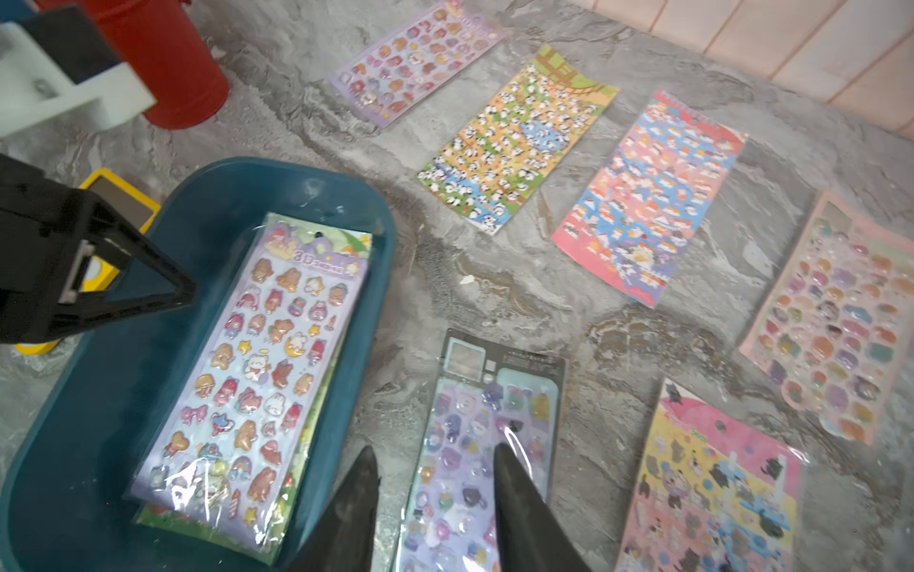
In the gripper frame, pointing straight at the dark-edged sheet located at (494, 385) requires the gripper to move down.
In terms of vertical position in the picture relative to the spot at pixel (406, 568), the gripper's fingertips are further up.
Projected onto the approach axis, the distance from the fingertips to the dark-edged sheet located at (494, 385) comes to 12 cm.
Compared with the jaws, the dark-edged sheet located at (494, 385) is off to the right.
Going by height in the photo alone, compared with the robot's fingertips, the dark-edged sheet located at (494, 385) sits higher.
